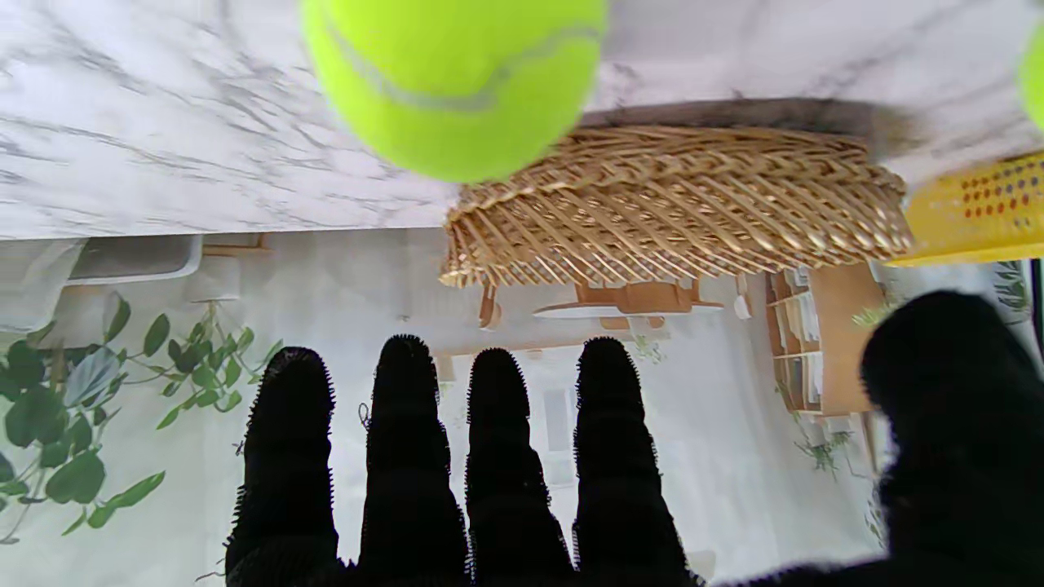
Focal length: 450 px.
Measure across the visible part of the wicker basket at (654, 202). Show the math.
True span ≈ 26.0 cm
Edges: (449, 213), (904, 190)
Span in the image = √((904 - 449)² + (213 - 190)²) = 456 px
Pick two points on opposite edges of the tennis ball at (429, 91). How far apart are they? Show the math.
True span ≈ 5.2 cm
Edges: (326, 91), (588, 91)
Span in the image = 588 - 326 = 262 px
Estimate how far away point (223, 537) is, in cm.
59.6
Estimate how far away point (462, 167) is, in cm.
9.4
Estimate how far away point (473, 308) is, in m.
0.72
